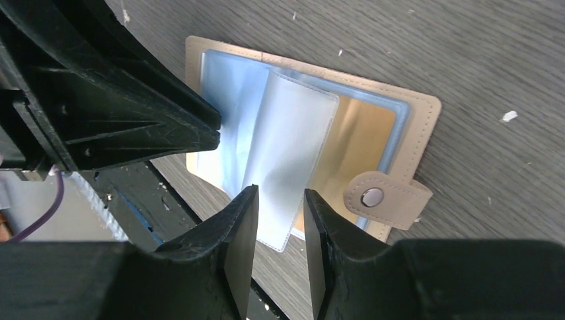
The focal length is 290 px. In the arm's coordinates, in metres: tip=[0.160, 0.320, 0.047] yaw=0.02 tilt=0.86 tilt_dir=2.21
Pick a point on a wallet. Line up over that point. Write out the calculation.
Wallet: pixel (326, 130)
Spot straight below the gripper: (299, 183)
Error right in the picture ≈ 0.015 m
Error up in the picture ≈ 0.032 m
Picture right, in the arm's axes = (cos(yaw), sin(yaw)) = (cos(0.02), sin(0.02)) = (1.000, 0.020)
Picture up, in the arm's axes = (-sin(yaw), cos(yaw)) = (-0.020, 1.000)
Move = error right * picture right + error up * picture up = 0.015 * (1.000, 0.020) + 0.032 * (-0.020, 1.000) = (0.014, 0.032) m
Target = tip + move = (0.160, 0.320) + (0.014, 0.032) = (0.174, 0.352) m
Length of the move = sqrt(0.014^2 + 0.032^2) = 0.035 m
Lined up before the move (within 0.02 m)? 0.035 >= 0.02, so no
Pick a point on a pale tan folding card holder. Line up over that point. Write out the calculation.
Pale tan folding card holder: pixel (391, 213)
Spot straight below the gripper: (299, 183)
Error right in the picture ≈ 0.053 m
Error up in the picture ≈ -0.004 m
Picture right, in the arm's axes = (cos(yaw), sin(yaw)) = (cos(0.02), sin(0.02)) = (1.000, 0.020)
Picture up, in the arm's axes = (-sin(yaw), cos(yaw)) = (-0.020, 1.000)
Move = error right * picture right + error up * picture up = 0.053 * (1.000, 0.020) + (-0.004) * (-0.020, 1.000) = (0.053, -0.003) m
Target = tip + move = (0.160, 0.320) + (0.053, -0.003) = (0.213, 0.317) m
Length of the move = sqrt(0.053^2 + (-0.003)^2) = 0.053 m
Lined up before the move (within 0.02 m)? 0.053 >= 0.02, so no
